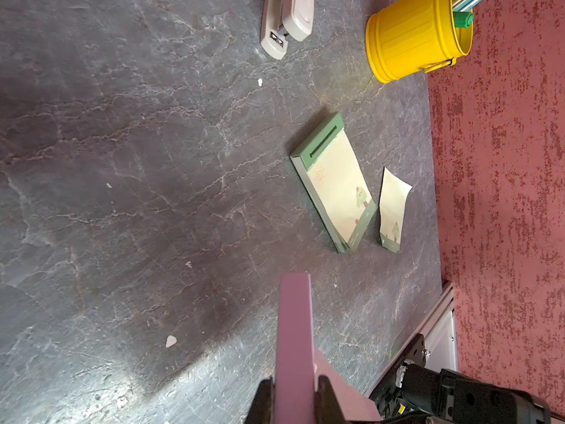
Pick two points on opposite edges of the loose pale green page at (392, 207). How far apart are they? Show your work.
Real span ≈ 11.9 cm
Edges: (385, 247), (398, 178)
Apparent span = √((398 - 385)² + (247 - 178)²) = 70 px
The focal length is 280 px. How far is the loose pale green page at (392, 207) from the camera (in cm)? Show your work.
Depth = focal length × real span / apparent span = 280 × 11.9 / 70 = 47.6 cm
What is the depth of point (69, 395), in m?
0.182
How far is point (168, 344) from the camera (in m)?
0.225
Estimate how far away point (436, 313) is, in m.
0.636
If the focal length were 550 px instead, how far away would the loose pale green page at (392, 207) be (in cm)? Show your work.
Depth = focal length × real span / apparent span = 550 × 11.9 / 70 = 93.5 cm
